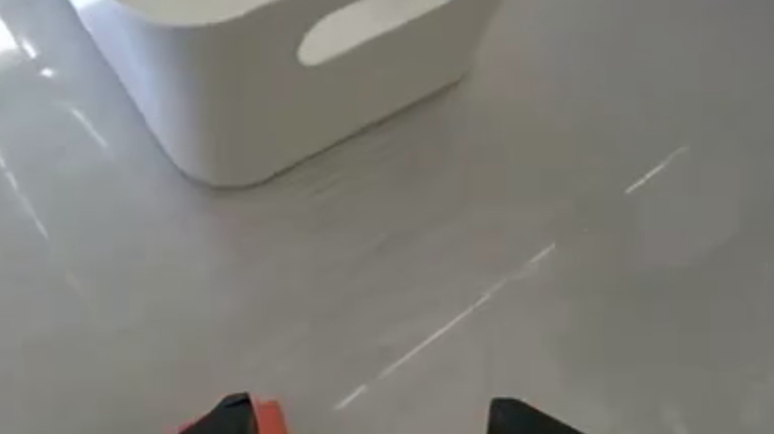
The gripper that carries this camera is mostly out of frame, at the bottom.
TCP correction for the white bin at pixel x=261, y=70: left by 0.025 meters, up by 0.055 meters
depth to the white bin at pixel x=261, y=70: 0.178 meters
